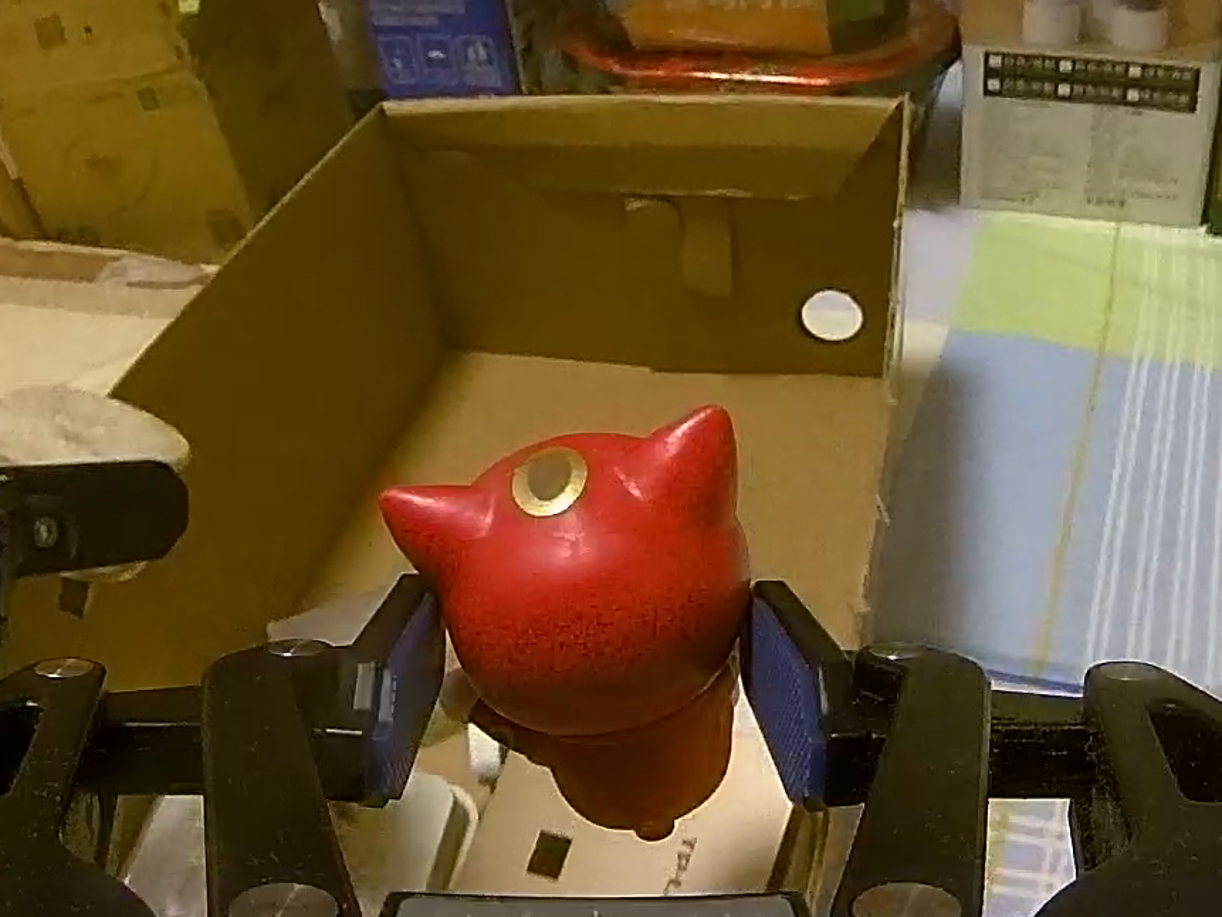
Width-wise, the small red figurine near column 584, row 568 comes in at 36 millimeters.
